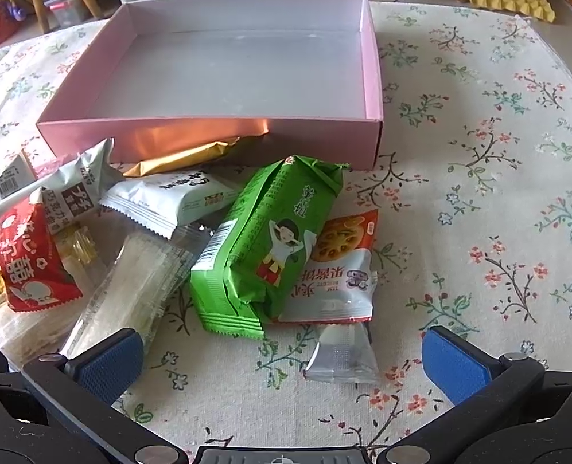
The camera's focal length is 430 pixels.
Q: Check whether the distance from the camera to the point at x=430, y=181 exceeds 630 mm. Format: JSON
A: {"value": false}
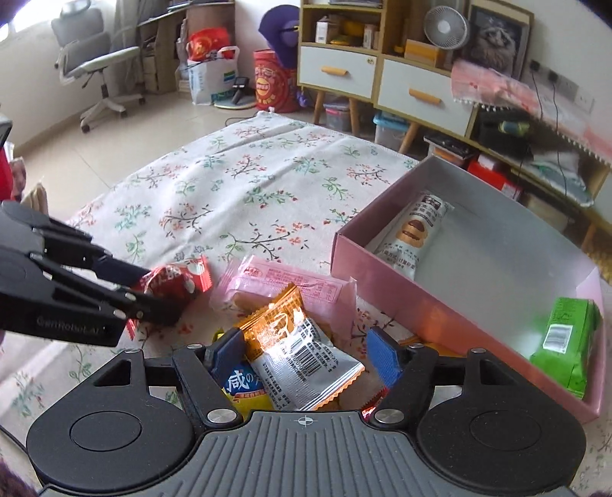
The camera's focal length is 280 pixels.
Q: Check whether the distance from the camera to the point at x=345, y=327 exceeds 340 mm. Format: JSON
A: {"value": false}
